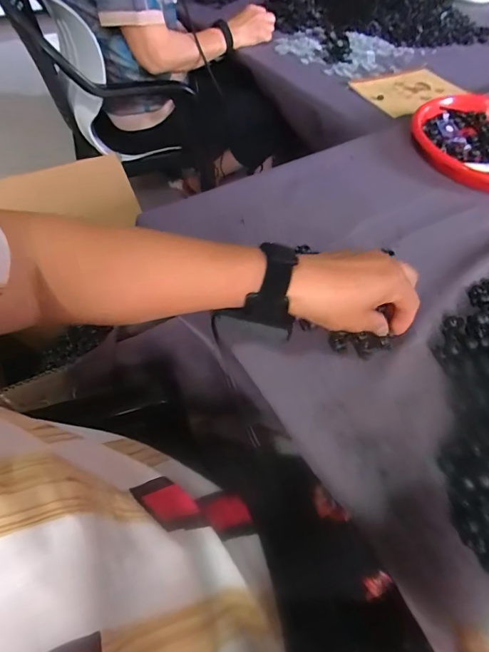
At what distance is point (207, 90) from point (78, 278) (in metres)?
0.846

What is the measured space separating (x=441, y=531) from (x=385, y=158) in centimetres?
50.0

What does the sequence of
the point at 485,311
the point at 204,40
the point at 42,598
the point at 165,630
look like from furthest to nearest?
the point at 204,40, the point at 485,311, the point at 165,630, the point at 42,598

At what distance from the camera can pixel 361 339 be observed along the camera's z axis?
0.410m

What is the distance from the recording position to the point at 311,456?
1.203ft

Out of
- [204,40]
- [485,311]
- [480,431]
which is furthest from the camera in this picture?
[204,40]

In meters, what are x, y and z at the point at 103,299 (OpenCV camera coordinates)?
(-0.108, -0.020, 0.304)

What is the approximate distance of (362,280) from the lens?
31.6 cm

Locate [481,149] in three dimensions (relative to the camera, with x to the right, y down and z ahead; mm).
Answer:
(376, -280, 631)

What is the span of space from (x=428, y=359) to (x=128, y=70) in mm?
868

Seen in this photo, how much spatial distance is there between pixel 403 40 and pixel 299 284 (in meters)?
1.031

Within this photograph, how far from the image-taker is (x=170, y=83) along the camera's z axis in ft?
2.818

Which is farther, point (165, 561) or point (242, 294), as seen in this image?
point (242, 294)

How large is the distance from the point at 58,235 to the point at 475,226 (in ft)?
1.717

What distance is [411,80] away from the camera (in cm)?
86.7

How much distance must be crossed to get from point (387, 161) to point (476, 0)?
116.9cm

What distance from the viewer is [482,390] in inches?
14.57

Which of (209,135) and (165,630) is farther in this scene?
(209,135)

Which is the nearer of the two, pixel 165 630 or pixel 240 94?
pixel 165 630

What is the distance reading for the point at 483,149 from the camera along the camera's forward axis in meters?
0.632

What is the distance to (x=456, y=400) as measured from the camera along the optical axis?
0.370 meters

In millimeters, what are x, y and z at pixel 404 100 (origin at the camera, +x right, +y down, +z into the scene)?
(325, -457, 809)

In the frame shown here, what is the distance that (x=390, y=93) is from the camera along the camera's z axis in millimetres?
820
